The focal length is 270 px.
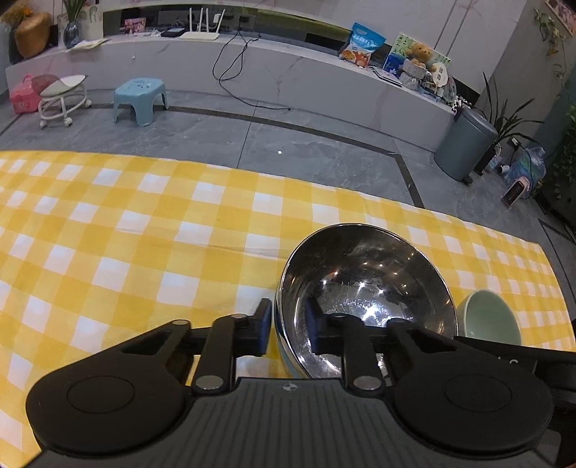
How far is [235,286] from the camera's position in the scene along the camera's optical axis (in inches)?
8.45

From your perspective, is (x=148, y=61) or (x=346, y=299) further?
(x=148, y=61)

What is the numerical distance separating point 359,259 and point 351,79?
4.129ft

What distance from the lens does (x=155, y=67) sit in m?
1.06

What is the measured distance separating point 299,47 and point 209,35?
0.47m

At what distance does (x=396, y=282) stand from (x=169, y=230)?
197 millimetres

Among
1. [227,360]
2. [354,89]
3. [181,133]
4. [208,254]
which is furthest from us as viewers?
[354,89]

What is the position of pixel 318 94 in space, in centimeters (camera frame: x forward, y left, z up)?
(120.9, -15.1, 71.8)

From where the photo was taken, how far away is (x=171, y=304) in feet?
0.63

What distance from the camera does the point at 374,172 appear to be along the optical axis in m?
1.08

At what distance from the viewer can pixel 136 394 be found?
0.05 m

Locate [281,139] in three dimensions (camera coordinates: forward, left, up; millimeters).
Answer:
(1066, 28, 404)

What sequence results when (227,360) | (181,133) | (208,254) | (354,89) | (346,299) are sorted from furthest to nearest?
(354,89)
(181,133)
(208,254)
(346,299)
(227,360)

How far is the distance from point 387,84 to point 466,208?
0.74 metres

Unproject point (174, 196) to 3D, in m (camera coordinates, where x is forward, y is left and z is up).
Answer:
(0.253, 0.115, 0.041)

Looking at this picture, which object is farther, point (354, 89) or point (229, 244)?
point (354, 89)

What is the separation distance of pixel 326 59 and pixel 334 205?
1171mm

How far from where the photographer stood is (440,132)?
1286 mm

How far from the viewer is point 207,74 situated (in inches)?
44.10

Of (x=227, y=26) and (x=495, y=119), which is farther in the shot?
(x=495, y=119)

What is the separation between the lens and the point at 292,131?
3.694 ft

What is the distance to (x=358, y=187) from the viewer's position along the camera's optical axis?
0.99m

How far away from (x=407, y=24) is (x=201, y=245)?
5.196 ft
